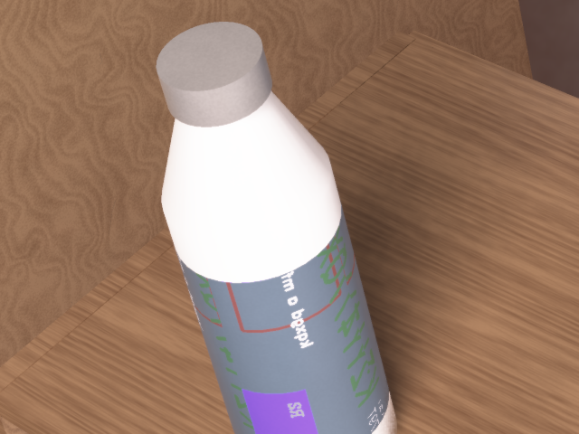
<question>Given pixel <336, 171> and the bottle at <265, 246>, return the one closer to the camera.</question>
<answer>bottle at <265, 246></answer>
<question>Given pixel <161, 69> and pixel <9, 90>, return the one closer to the camera.</question>
<answer>pixel <161, 69></answer>
<question>Given pixel <62, 257> and pixel <264, 299>, return the one closer to the camera.</question>
<answer>pixel <264, 299></answer>
<question>how about pixel <242, 149>, is it farther than 360 mm from the camera</question>
<answer>yes</answer>
